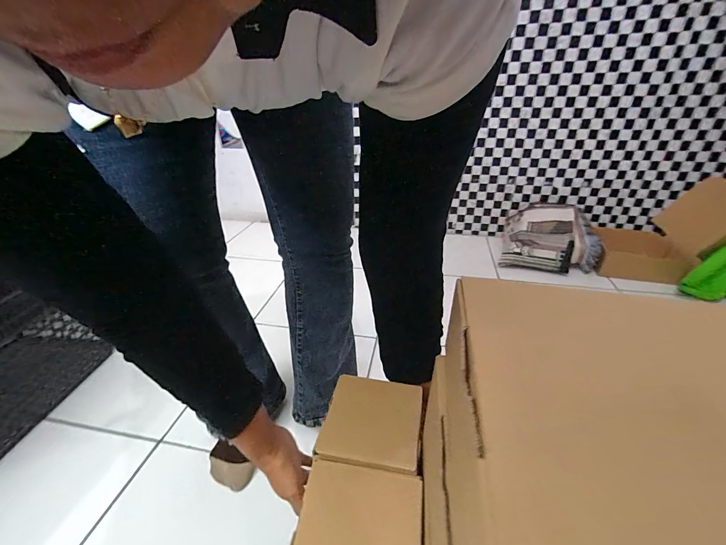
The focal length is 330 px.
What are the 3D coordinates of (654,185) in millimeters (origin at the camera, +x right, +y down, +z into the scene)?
(1162, -346, 1307)

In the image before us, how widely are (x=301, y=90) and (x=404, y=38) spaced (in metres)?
0.136

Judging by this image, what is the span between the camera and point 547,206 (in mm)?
1414

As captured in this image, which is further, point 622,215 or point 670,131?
point 622,215

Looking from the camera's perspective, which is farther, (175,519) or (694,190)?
(694,190)

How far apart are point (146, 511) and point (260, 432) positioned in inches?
14.63

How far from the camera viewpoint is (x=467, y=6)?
17.4 centimetres

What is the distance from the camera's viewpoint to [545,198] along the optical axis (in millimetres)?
1429

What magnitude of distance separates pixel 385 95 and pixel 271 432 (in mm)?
412

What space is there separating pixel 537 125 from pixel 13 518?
1784 mm

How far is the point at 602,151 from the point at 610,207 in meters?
0.267

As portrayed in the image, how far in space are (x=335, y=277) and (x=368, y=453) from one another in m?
0.299

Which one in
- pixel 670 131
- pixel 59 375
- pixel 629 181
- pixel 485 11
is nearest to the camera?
pixel 485 11

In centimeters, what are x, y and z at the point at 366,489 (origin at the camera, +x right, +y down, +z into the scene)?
(0.3, 20.3, 30.6)

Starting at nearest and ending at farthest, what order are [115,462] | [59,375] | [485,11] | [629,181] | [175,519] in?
[485,11]
[175,519]
[115,462]
[59,375]
[629,181]

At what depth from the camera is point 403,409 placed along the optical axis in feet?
1.214

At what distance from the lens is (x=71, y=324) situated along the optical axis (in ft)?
2.941

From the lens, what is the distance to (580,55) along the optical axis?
1.304 ft

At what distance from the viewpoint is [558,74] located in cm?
41.9

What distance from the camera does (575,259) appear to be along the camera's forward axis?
4.239ft

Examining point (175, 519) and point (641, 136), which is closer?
point (175, 519)

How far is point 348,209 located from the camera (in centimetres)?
51.6

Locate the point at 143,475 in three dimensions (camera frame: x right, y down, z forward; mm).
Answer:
(-431, 397, 643)
